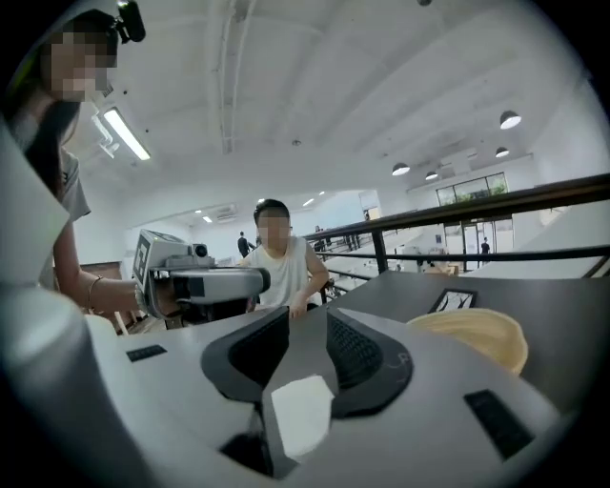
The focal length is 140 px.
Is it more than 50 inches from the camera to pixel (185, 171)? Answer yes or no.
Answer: Yes.
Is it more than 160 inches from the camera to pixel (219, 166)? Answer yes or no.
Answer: No.
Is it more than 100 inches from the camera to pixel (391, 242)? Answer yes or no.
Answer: Yes.
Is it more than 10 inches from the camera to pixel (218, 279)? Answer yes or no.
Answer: No.
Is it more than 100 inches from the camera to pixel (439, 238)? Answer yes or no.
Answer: Yes.
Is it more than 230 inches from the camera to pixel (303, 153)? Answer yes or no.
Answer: No.
